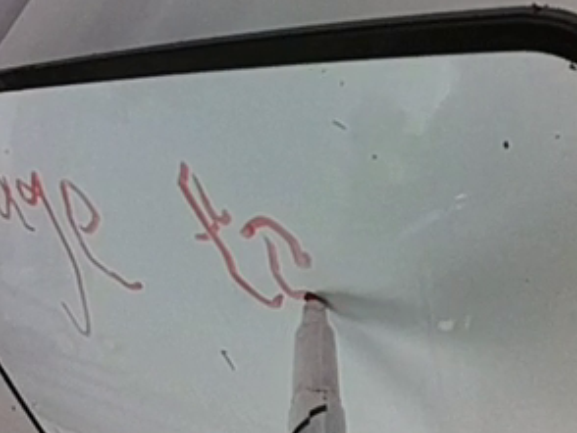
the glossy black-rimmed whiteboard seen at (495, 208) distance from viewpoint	10.7 centimetres
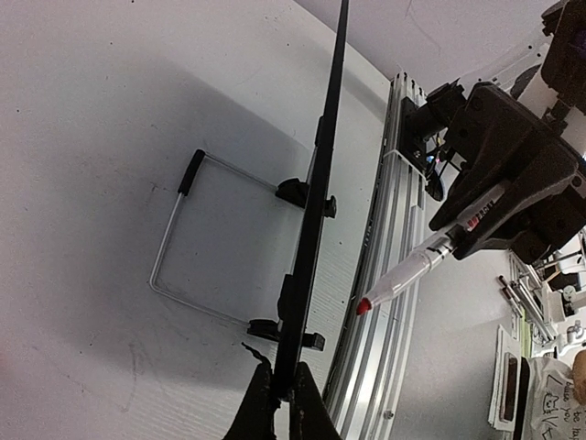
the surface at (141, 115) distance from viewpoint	29.6 centimetres
